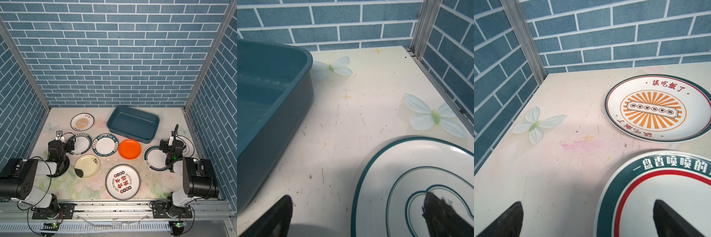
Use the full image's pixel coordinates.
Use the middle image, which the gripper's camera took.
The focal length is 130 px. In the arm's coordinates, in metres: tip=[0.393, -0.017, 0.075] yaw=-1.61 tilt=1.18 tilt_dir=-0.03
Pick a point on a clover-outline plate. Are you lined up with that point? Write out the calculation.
Clover-outline plate: at (429, 184)
Going straight down, the gripper lands at: (354, 213)
Error right in the image ≈ 0.090 m
Error up in the image ≈ 0.029 m
Image right, in the arm's axes = (cos(yaw), sin(yaw)) = (cos(-1.61), sin(-1.61)) = (-0.039, -0.999)
Image up, in the arm's axes = (-sin(yaw), cos(yaw)) = (0.999, -0.039)
Move = error right × image right + error up × image up = 0.090 × (-0.039, -0.999) + 0.029 × (0.999, -0.039) = (0.025, -0.091) m
New position = tip + move = (0.393, -0.017) + (0.025, -0.091) = (0.418, -0.108) m
Distance to move = √(0.025² + (-0.091)²) = 0.094 m
Lined up (within 0.02 m)? 0.094 ≥ 0.02, so no
